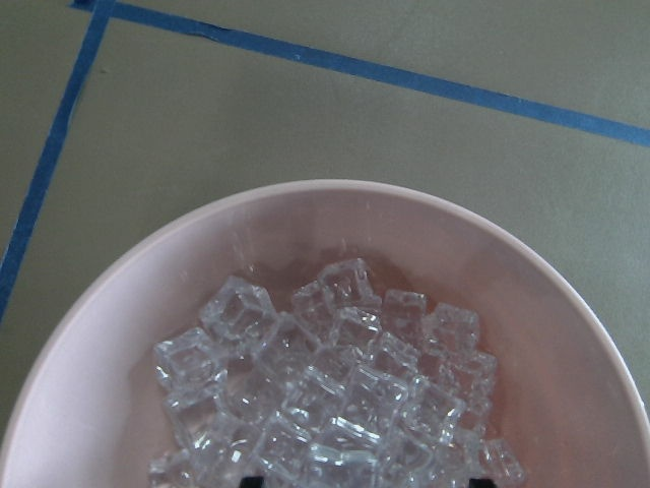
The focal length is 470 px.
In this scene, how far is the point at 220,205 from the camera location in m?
0.155

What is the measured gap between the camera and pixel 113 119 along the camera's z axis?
0.841 ft

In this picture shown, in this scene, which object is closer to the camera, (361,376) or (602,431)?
(602,431)

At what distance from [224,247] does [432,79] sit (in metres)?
0.162

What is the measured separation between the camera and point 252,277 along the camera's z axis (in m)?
0.209

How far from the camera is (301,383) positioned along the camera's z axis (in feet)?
0.646

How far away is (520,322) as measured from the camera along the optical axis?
0.181 meters

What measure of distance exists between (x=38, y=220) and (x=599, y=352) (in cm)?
26.3

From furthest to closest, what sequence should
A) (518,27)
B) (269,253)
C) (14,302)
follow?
(518,27)
(14,302)
(269,253)

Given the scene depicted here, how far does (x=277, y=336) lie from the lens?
0.668ft

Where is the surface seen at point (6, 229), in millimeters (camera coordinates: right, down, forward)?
(-168, -7, 246)

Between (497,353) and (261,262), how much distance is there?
0.109 metres

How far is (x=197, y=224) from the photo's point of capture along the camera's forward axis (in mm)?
156

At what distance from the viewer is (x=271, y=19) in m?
0.268

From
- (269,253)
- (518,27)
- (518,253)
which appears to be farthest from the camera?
(518,27)

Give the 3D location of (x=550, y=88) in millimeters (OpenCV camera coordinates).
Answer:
(128, -88, 268)

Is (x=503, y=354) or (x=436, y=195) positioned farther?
(x=436, y=195)

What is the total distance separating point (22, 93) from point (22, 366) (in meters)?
0.147

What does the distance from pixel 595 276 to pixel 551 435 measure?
0.351ft

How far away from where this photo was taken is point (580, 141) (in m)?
0.264

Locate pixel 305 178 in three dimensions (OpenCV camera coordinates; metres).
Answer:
(-0.011, -0.035, 0.255)

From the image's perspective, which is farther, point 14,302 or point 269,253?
point 14,302

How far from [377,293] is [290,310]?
0.132ft
